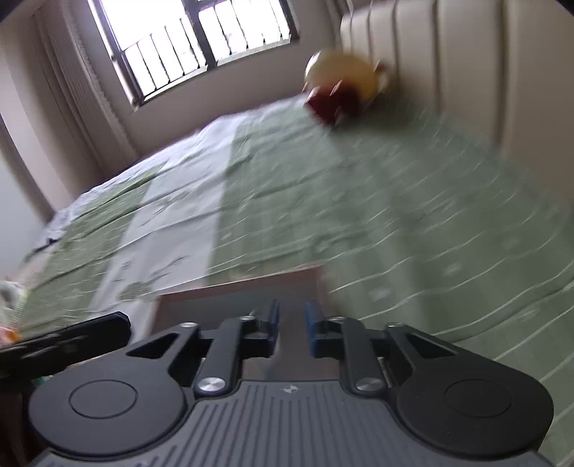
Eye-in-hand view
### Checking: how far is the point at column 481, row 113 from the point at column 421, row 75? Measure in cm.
About 21.0 cm apart.

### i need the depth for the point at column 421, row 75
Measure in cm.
46.1 cm from the camera.

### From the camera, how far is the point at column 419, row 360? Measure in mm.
About 61 mm from the camera.

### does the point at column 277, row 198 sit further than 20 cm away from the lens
Yes

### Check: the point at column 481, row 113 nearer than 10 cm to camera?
No

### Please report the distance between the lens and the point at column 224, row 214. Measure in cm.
48.9 cm from the camera.

